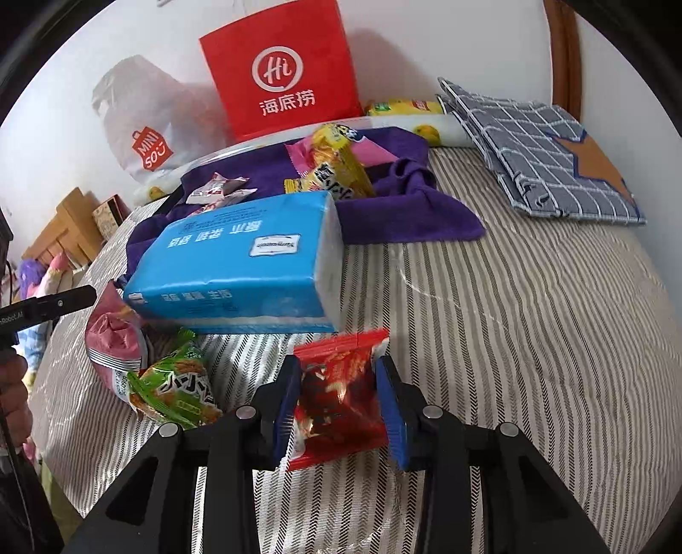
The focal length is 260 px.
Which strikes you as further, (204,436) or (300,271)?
(300,271)

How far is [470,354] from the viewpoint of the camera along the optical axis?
0.448 ft

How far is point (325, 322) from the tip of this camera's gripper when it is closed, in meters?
0.031

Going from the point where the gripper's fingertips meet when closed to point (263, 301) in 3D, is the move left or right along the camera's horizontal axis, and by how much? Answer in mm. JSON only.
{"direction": "left", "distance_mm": 40}

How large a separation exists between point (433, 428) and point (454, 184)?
0.890 feet

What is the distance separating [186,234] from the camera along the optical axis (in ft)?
0.539

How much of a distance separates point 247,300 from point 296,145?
0.226 metres

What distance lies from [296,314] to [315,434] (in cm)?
6.9

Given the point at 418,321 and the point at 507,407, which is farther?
the point at 418,321

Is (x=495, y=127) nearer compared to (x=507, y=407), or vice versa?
(x=507, y=407)

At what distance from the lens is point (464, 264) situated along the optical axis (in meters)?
0.180

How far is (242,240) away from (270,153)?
0.883 ft

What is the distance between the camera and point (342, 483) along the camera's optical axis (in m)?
0.106

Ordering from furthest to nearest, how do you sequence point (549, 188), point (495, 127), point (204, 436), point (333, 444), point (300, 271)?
1. point (495, 127)
2. point (549, 188)
3. point (300, 271)
4. point (333, 444)
5. point (204, 436)

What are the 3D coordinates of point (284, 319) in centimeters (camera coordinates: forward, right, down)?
(15.0, -3.1, 1.3)

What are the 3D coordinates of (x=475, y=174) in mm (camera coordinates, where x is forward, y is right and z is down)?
(264, 169, -150)

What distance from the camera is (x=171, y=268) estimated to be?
145 mm

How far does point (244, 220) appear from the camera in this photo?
0.512 ft

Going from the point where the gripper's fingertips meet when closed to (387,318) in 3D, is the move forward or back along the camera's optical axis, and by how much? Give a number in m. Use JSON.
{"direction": "forward", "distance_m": 0.034}

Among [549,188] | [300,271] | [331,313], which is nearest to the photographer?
[300,271]

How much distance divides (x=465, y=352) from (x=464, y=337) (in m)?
0.010

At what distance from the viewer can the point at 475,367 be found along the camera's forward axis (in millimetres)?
130

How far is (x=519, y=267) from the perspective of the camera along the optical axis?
6.58 inches

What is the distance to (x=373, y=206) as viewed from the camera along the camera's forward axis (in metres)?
0.185

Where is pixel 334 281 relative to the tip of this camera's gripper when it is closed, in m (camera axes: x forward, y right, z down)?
(0.034, -0.002, -0.045)

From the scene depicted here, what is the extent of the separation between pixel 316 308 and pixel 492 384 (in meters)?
0.107

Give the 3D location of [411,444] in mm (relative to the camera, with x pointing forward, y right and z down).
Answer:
(63, 21, 42)
